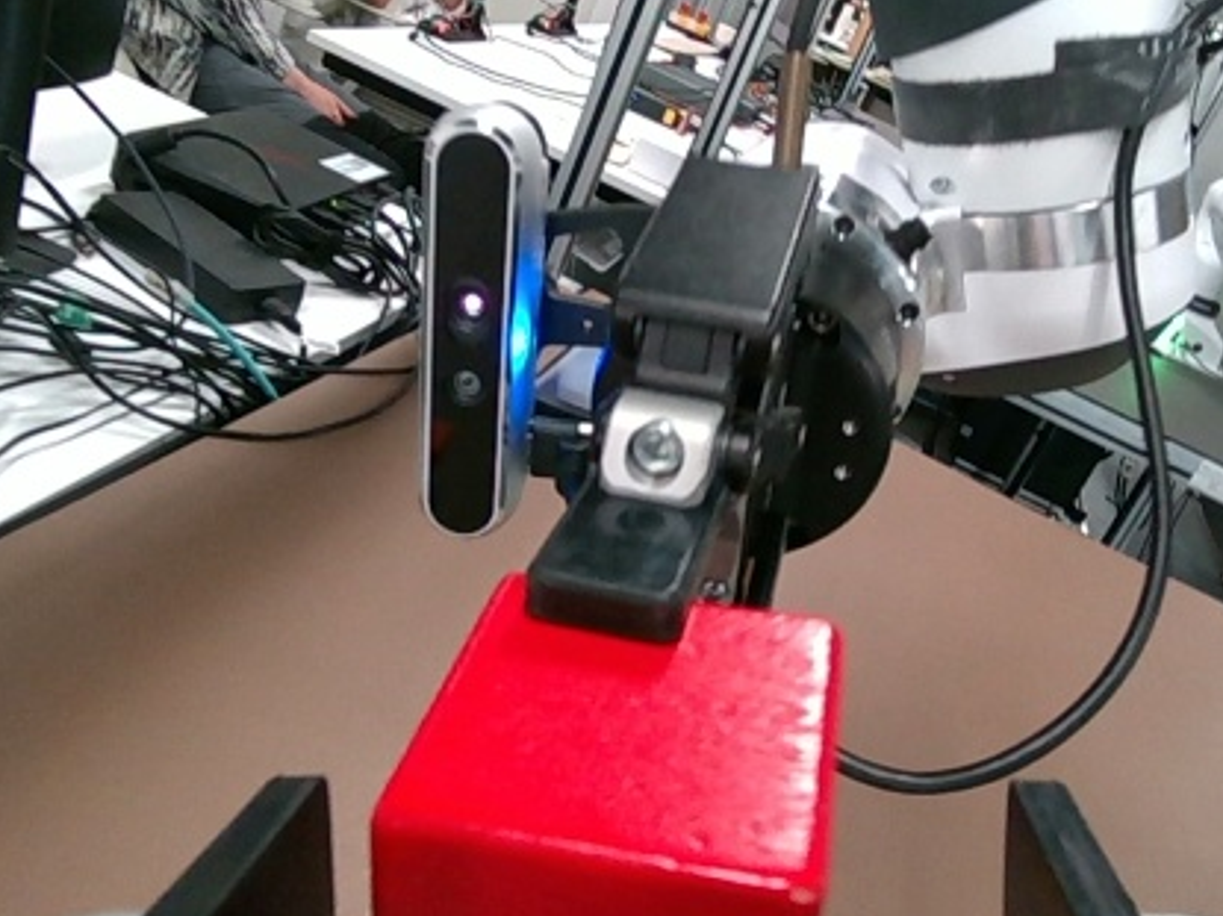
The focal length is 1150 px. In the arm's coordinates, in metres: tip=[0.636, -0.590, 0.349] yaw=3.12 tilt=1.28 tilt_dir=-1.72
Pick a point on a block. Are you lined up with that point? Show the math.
Block: pixel (605, 846)
Spot straight below the gripper: (674, 803)
Error right in the picture ≈ -0.012 m
Error up in the picture ≈ -0.023 m
Picture right, in the arm's axes = (cos(yaw), sin(yaw)) = (cos(3.12), sin(3.12)) = (-1.000, 0.022)
Picture up, in the arm's axes = (-sin(yaw), cos(yaw)) = (-0.022, -1.000)
Move = error right · picture right + error up · picture up = -0.012 · (-1.000, 0.022) + (-0.023) · (-0.022, -1.000) = (0.013, 0.023) m
Target = tip + move = (0.636, -0.590) + (0.013, 0.023) = (0.649, -0.567) m
Length of the move = √(0.013² + 0.023²) = 0.026 m
Lined up (within 0.02 m)? 0.026 ≥ 0.02, so no
